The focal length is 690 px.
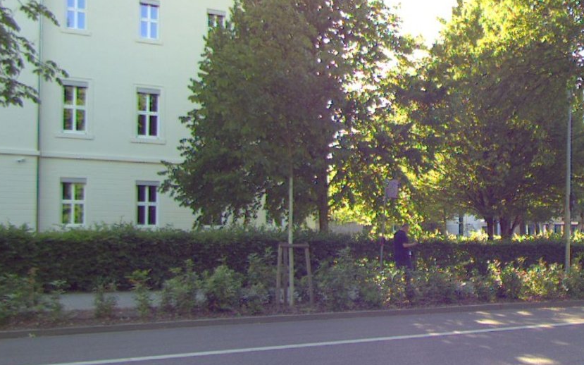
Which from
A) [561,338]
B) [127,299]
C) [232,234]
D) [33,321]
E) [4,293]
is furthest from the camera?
[232,234]

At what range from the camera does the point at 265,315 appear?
1281 cm

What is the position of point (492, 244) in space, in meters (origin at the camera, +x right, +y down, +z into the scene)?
(6.68, 2.00, 22.46)

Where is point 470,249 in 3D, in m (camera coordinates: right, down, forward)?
(5.84, 2.07, 22.04)

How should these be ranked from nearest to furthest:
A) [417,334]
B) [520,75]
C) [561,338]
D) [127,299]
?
[561,338] < [417,334] < [127,299] < [520,75]

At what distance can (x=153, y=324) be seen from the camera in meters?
11.8

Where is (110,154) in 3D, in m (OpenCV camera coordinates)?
(-7.82, -1.15, 32.88)

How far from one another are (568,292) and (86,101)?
23.7 metres

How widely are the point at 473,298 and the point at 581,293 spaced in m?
3.14

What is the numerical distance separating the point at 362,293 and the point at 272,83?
447cm

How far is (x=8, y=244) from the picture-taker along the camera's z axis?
1728cm

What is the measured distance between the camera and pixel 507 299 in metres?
14.8

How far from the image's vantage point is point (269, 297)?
14.7 meters

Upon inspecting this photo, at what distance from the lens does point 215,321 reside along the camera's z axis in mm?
12073

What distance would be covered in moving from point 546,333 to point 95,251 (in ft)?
38.8

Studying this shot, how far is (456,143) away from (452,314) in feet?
47.0

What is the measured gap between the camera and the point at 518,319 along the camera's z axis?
37.9 ft

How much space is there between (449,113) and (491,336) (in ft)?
46.8

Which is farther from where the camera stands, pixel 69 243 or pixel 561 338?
pixel 69 243

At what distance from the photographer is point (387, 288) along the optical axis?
15.1 m

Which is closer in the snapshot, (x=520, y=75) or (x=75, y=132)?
(x=520, y=75)

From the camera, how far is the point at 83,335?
10581 mm

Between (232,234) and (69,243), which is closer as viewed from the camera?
(69,243)
